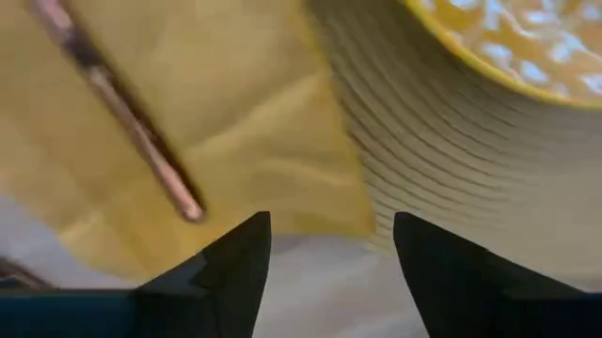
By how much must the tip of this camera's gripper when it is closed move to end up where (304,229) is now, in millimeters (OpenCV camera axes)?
(-10, 7, 29)

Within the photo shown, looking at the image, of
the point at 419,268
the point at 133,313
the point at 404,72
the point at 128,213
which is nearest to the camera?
the point at 133,313

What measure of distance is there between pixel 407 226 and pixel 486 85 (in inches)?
2.57

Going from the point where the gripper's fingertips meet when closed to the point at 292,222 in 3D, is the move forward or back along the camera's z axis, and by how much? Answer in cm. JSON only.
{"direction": "forward", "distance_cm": 2.7}

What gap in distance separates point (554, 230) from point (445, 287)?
0.403 ft

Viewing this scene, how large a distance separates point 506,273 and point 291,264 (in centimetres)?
10.8

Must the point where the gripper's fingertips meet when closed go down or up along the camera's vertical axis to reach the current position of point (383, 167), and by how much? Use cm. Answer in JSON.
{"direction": "up", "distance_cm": 2.1}

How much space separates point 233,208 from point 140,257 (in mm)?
57

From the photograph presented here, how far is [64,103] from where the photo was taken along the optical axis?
10.8 centimetres

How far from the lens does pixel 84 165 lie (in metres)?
0.122

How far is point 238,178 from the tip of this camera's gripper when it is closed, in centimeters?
4.3

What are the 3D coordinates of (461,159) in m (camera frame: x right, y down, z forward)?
(0.067, -0.005, 0.129)

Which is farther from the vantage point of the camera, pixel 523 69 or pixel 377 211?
pixel 377 211

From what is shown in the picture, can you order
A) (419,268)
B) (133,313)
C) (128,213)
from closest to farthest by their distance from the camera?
1. (133,313)
2. (419,268)
3. (128,213)

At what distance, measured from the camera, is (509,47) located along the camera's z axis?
10.2 cm

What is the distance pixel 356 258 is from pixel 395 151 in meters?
0.061

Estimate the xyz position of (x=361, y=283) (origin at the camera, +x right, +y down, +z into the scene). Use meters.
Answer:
(0.032, 0.061, 0.165)

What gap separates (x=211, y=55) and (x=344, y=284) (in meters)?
0.130

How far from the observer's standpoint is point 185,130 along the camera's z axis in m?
0.115

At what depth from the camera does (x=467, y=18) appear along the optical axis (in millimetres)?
98

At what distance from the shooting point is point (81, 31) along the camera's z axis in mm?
96

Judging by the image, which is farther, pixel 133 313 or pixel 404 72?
pixel 404 72

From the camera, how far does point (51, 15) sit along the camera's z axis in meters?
0.094

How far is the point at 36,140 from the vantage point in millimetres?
115

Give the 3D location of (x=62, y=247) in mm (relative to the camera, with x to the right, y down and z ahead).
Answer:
(-114, 36, 143)

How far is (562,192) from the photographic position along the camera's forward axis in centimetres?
14.1

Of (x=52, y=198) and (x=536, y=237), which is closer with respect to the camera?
(x=52, y=198)
